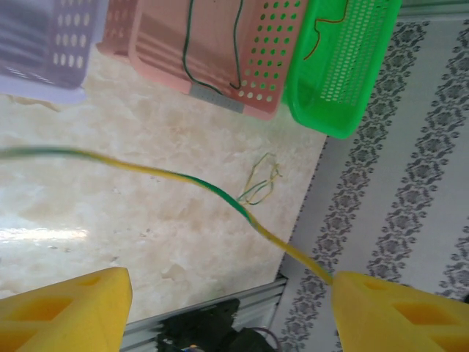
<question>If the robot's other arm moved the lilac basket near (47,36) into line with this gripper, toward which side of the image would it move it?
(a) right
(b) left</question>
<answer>a</answer>
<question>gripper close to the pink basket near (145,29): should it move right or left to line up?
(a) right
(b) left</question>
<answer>b</answer>
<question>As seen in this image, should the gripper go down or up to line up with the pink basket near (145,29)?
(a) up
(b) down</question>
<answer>a</answer>
